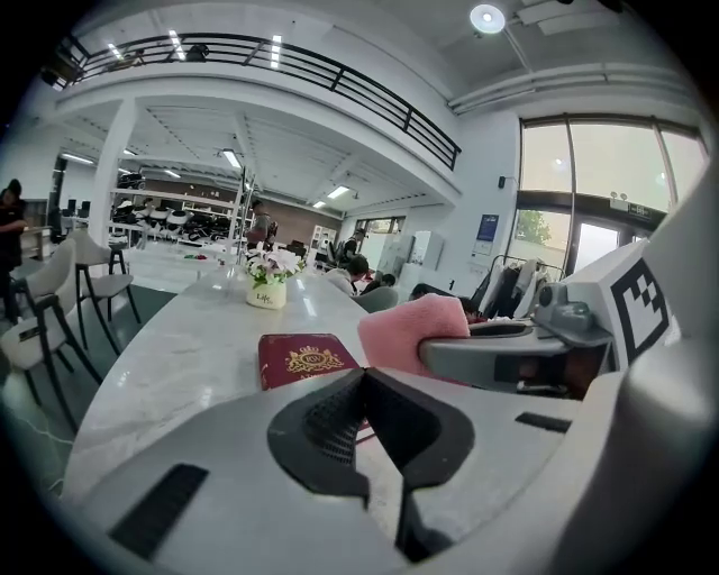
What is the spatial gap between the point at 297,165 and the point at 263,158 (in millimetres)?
864

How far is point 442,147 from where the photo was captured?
2619 mm

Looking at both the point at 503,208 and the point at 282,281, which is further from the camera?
the point at 503,208

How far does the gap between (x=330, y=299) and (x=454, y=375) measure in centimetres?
69.5

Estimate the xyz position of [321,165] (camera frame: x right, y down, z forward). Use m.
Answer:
(-0.855, -2.664, 3.276)

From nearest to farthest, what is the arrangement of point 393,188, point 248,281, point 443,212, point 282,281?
1. point 248,281
2. point 282,281
3. point 443,212
4. point 393,188

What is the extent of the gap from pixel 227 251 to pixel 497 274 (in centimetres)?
351.9

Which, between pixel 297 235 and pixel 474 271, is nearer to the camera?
pixel 474 271

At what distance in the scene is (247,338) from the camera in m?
0.328

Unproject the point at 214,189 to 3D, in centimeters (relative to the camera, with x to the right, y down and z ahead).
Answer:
(-483.1, -317.6, 412.1)

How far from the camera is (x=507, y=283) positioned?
1.851m

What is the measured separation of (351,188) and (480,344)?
4448 mm

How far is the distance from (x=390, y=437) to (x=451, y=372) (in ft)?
0.205

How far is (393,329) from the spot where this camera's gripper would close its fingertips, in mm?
43

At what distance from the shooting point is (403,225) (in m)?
4.040

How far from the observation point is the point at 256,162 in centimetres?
337.9

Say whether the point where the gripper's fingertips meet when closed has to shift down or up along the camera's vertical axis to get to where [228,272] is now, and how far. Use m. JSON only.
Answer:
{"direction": "up", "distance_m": 0.115}

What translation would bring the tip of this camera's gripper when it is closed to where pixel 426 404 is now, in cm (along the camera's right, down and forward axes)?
(1.9, -0.4, -5.1)

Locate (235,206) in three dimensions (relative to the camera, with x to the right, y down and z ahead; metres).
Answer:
(-1.429, -0.907, 1.583)

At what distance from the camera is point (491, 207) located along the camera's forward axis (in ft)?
7.427

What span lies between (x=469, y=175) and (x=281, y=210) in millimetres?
5277

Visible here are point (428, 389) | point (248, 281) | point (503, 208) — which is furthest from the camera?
point (503, 208)

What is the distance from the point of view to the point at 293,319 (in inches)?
18.95

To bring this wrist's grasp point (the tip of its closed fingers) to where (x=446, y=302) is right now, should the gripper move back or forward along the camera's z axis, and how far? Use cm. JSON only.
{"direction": "forward", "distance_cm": 2.1}

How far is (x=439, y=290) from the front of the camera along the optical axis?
2792 mm

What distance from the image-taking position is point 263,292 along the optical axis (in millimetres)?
472

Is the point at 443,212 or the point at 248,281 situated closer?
the point at 248,281
